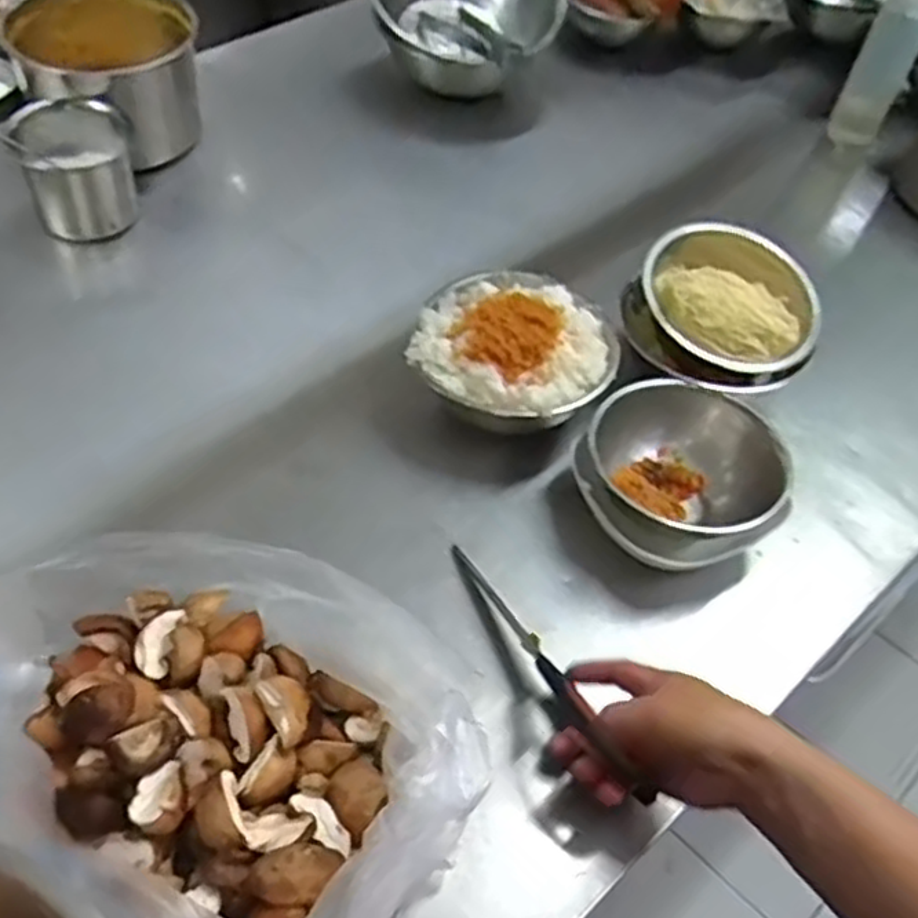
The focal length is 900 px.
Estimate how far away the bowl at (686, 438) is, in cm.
70.7
